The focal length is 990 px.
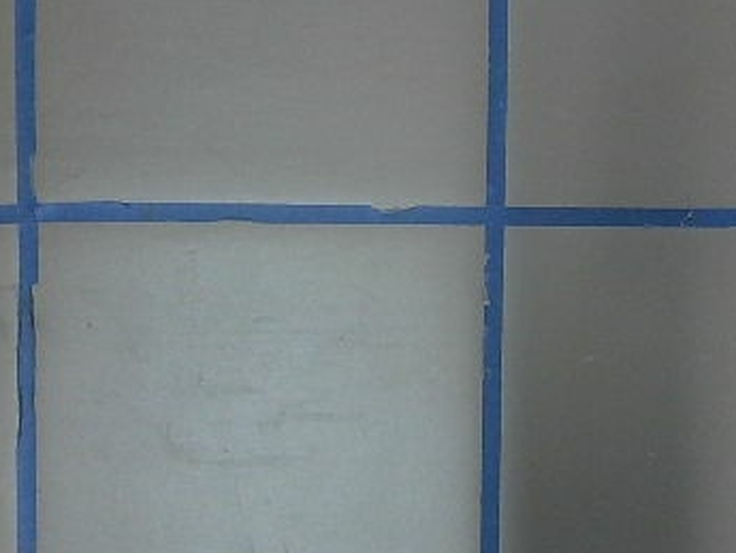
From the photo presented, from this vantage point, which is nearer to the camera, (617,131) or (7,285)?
(617,131)

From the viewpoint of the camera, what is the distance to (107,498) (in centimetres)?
53.5

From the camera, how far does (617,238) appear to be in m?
0.503

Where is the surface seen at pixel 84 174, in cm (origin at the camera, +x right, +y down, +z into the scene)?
(-14.4, -5.3, 52.4)

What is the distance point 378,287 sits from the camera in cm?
51.5

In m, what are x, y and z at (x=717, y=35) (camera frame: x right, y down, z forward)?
(0.180, -0.124, 0.490)

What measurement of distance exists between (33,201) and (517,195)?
0.813 ft

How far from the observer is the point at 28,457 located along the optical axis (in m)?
0.537

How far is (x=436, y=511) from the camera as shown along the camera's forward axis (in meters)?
0.522

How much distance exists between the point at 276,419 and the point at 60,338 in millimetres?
118

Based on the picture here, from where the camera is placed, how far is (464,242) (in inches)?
20.07

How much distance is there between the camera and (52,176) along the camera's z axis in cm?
52.5

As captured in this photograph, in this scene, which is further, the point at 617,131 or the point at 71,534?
the point at 71,534

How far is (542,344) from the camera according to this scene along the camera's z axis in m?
0.510

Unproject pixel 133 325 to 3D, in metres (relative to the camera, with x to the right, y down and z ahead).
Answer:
(-0.120, 0.025, 0.527)

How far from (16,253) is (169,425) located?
0.118 meters

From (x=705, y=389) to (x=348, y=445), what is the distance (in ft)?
0.618

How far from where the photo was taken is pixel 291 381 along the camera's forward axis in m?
0.523

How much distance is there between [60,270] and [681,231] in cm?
32.1

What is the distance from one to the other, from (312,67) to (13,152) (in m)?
0.158
